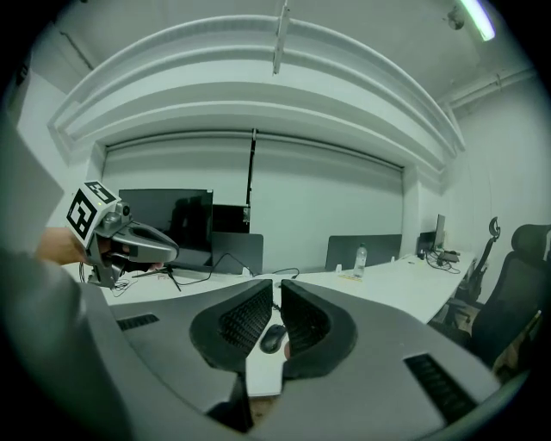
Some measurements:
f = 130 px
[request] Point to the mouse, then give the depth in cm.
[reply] (272,338), 30.4 cm
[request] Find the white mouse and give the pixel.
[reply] No white mouse in view, so I can't say.
